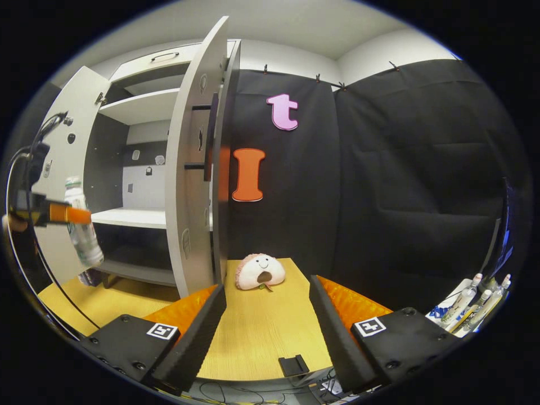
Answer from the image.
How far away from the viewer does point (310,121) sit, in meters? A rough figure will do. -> 1.00 meters
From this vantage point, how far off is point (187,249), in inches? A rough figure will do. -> 9 inches
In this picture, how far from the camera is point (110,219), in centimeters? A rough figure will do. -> 41 centimeters
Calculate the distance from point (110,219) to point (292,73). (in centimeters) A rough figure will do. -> 146 centimeters
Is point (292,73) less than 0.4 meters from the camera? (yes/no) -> no
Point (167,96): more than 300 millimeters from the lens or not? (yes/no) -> yes
